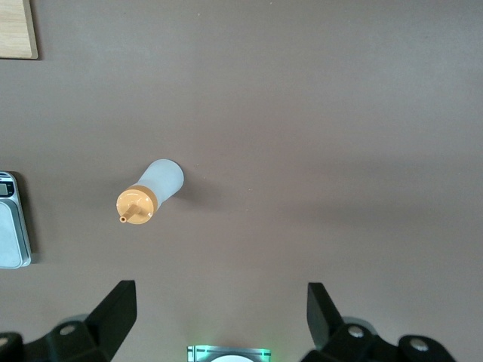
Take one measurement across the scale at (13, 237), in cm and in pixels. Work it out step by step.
True span ~ 18.2 cm
Edges: (15, 179), (15, 268)
Span in the image = 268 - 179 = 89 px
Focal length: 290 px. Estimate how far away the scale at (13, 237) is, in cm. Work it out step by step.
Depth = focal length * true span / span in the image = 290 * 18.2 / 89 = 59.3 cm
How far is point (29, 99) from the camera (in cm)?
52.1
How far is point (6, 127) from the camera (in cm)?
53.7
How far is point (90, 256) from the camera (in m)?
0.613
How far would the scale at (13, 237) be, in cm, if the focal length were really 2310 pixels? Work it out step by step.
Depth = focal length * true span / span in the image = 2310 * 18.2 / 89 = 472.4 cm
